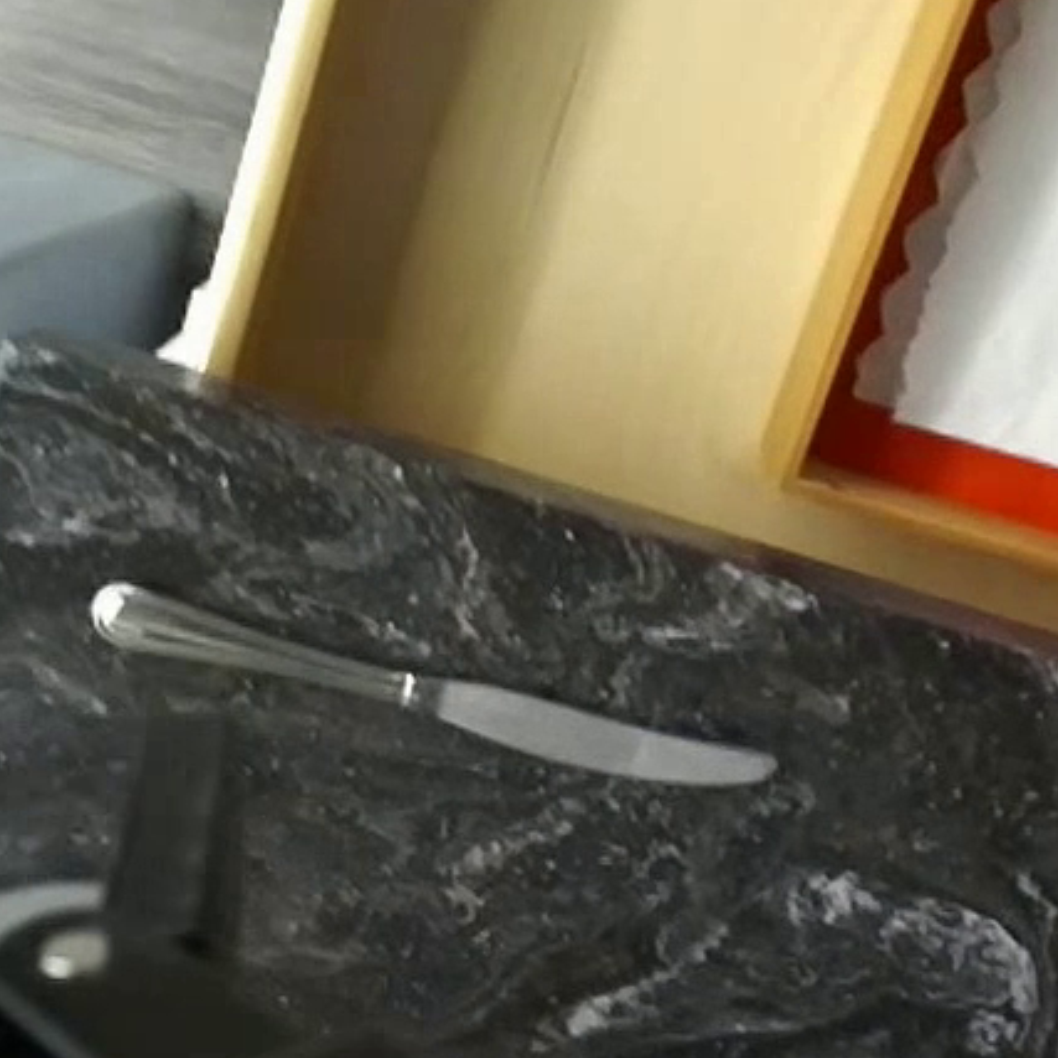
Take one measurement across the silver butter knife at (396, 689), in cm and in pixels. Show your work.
Physical size ≈ 22.8 cm
Endpoints: (89, 607), (755, 785)
Size in the image = sqrt((755 - 89)^2 + (785 - 607)^2) = 689 px
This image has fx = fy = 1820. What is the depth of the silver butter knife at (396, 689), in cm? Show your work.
Distance from the camera = focal length * physical size / size in the image = 1820 * 22.8 / 689 = 60.2 cm
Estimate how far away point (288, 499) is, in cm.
58.8
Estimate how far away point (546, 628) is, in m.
0.59
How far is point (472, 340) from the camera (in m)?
0.72
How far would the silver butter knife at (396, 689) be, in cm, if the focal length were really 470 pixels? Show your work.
Distance from the camera = focal length * physical size / size in the image = 470 * 22.8 / 689 = 15.6 cm
